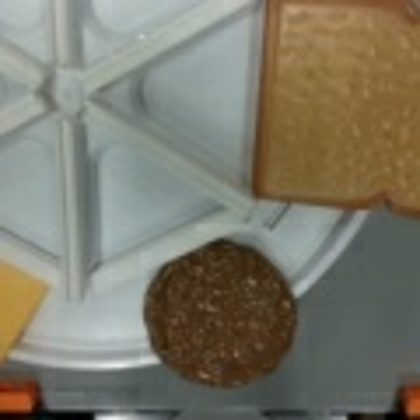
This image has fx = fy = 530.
Prompt: How wide should I open the fingers to get around the patty at pixel (222, 313)?
A) 7.2 centimeters
B) 14.7 centimeters
Response: A

Prompt: distance from camera to the patty at pixel (222, 313)?
A) 25.2 centimeters
B) 37.7 centimeters
C) 16.9 centimeters
D) 56.2 centimeters
Response: A

